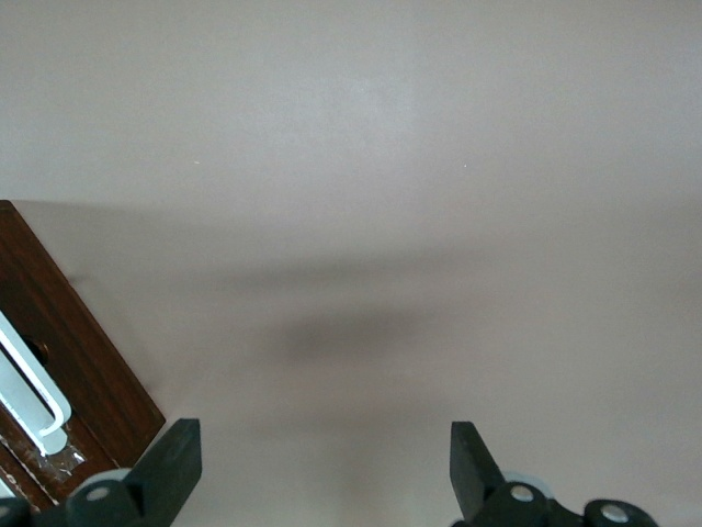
### Which of these is closer to the viewer: the long white handle near (27, 379) or the surface at (595, 497)?
A: the long white handle near (27, 379)
B: the surface at (595, 497)
A

### Camera-to-surface at (443, 470) range?
A: 15.2cm
B: 31.3cm
C: 64.6cm
D: 7.4cm
C

### What's the camera's distance to the surface at (246, 208)?
A: 54.0cm
B: 225.9cm
C: 110.4cm
D: 26.4cm
A

